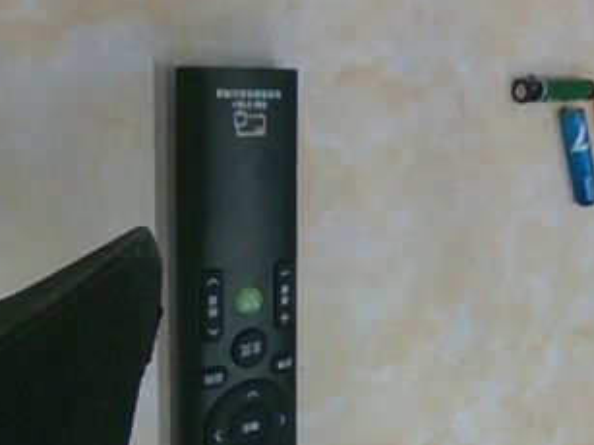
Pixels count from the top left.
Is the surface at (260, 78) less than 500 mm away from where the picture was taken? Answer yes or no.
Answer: yes
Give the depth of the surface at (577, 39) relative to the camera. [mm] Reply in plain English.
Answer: About 342 mm from the camera.
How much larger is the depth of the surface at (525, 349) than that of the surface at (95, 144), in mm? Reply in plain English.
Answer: The gap is 103 mm.
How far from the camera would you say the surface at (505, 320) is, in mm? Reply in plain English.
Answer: I'd say 343 mm.
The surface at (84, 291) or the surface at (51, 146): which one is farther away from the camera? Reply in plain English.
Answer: Looks like the surface at (51, 146).
